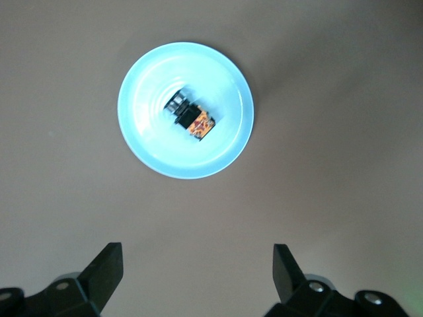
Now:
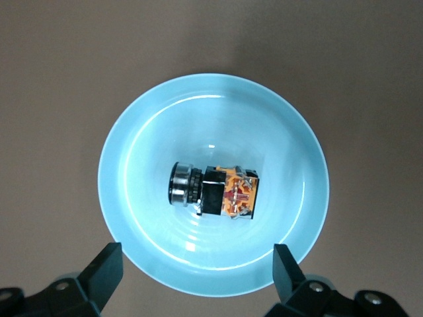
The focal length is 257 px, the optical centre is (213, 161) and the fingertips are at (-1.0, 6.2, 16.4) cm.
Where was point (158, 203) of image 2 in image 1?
[156, 104]
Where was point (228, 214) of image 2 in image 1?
[189, 132]
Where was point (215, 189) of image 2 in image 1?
[192, 116]
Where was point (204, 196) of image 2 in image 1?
[184, 115]
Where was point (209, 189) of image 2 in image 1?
[188, 114]
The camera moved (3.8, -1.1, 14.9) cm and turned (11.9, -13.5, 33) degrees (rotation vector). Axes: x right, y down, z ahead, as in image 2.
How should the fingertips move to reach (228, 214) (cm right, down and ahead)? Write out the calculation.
Same point in image 1: (189, 132)
Lens distortion: small, but the point shifts too little to triangulate reliably
Estimated depth ≈ 19.0 cm
Right of the camera = (x - centre x) · depth / focal length = (228 - 213) · 19.0 / 257 = 1.1 cm
Down from the camera = (y - centre y) · depth / focal length = (214 - 161) · 19.0 / 257 = 3.9 cm
Offset = (right, down, depth) - fingertips = (1.1, 3.9, 19.0) - (-1.0, 6.2, 16.4) = (2.1, -2.3, 2.6) cm
Between the fingers? no
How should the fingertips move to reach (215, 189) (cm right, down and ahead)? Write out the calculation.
Same point in image 1: (192, 116)
Lens distortion: small
With the camera's turn undone = (192, 116) rotated by (-11.9, 13.5, -33) degrees = (244, 169)
Parallax in x = 244 - 215 = 29 px
Pixels from centre = 244 - 213 = 31 px
Depth = (focal length · move right - pixels from centre · move ahead) / parallax = (257 · 3.8 - 31 · 14.9) / 29 = (976.6 - 461.9) / 29 = 514.7 / 29 = 17.7 cm
Right of the camera = (x - centre x) · depth / focal length = (215 - 213) · 17.7 / 257 = 0.1 cm
Down from the camera = (y - centre y) · depth / focal length = (189 - 161) · 17.7 / 257 = 1.9 cm
Offset = (right, down, depth) - fingertips = (0.1, 1.9, 17.7) - (-1.0, 6.2, 16.4) = (1.1, -4.3, 1.3) cm
Between the fingers? no
